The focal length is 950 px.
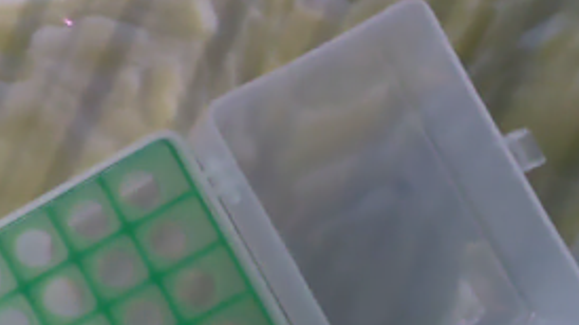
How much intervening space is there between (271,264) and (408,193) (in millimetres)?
134

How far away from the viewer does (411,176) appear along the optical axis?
408 mm

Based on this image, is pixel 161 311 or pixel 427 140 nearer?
pixel 161 311

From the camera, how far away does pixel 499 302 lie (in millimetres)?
406

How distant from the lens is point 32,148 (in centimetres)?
40.6

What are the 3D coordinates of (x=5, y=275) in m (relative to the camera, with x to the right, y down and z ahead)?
(-0.083, 0.033, 0.275)

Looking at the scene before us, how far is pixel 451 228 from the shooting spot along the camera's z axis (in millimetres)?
408

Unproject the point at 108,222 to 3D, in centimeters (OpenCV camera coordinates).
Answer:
(-5.3, 1.8, 27.7)

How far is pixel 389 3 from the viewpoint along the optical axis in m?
0.410

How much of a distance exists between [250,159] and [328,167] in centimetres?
3.3

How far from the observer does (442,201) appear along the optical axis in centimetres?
40.8

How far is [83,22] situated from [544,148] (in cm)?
20.4

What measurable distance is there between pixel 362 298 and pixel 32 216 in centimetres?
17.3

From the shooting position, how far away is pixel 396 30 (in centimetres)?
40.7

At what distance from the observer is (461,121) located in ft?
1.340

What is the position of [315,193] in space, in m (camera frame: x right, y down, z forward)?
(0.011, 0.013, 0.406)

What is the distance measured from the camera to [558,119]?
16.21 inches

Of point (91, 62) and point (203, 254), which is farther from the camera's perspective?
point (91, 62)

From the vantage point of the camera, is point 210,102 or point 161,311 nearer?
point 161,311

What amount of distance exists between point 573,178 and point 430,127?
65mm
